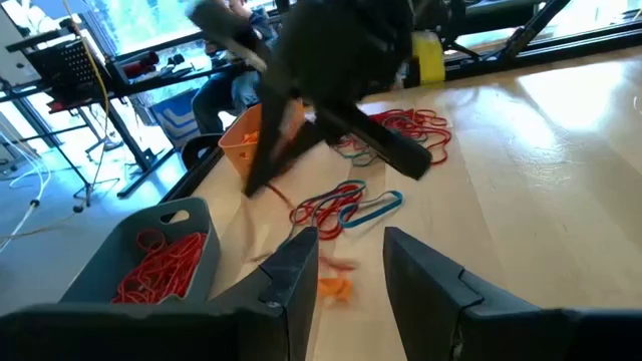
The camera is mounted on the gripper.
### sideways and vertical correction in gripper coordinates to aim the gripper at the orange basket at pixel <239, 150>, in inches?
5.0 inches to the left, then 2.2 inches down

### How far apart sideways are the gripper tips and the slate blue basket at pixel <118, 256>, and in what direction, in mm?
218 millimetres to the left

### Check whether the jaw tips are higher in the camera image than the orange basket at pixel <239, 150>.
no

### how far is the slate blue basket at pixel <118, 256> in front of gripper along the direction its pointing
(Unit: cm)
18.4 centimetres

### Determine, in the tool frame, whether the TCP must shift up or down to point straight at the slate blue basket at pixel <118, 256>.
down

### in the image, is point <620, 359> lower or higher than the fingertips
lower

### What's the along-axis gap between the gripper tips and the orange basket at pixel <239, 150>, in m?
0.340 metres

